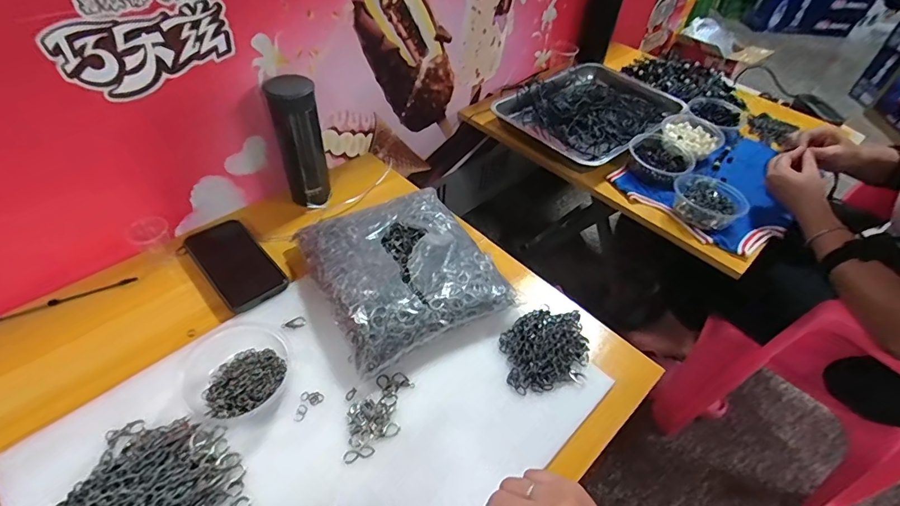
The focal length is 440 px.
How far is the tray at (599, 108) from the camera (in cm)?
92.2
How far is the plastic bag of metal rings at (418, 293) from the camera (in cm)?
59.8
